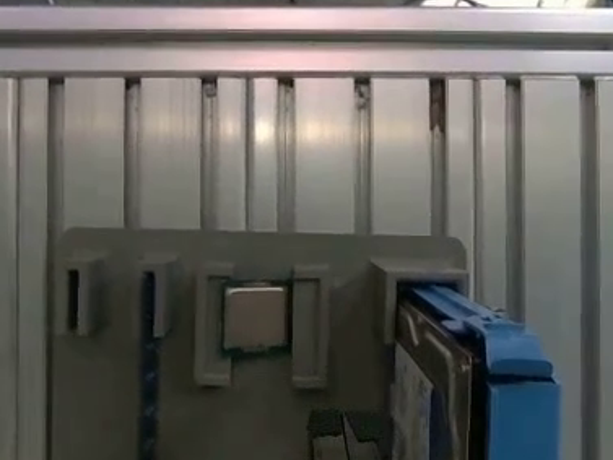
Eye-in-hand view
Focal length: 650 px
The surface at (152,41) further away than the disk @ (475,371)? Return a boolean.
true
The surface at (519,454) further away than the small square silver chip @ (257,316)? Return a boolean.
false
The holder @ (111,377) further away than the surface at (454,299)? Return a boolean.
true
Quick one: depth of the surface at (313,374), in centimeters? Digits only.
32.2
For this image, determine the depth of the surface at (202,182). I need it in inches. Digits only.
13.3
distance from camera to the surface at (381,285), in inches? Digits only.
12.2
